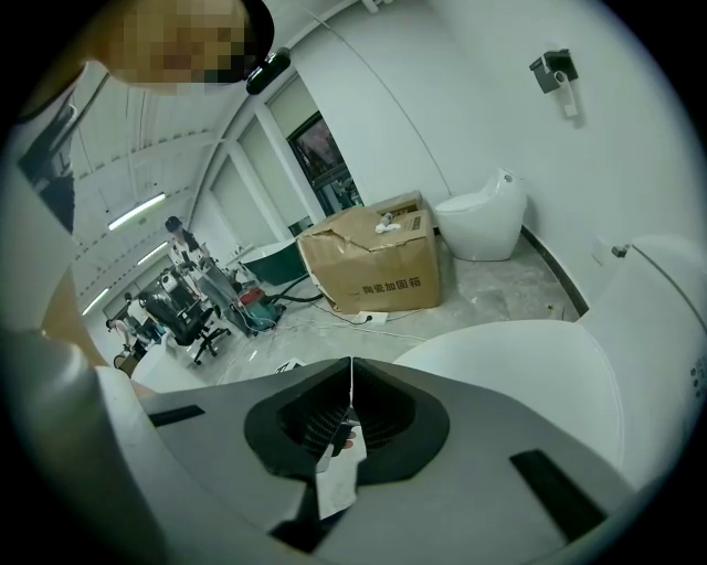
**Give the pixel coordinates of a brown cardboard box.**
column 376, row 265

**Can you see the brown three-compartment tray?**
No

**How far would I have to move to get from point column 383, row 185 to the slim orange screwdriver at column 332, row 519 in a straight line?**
Not in frame

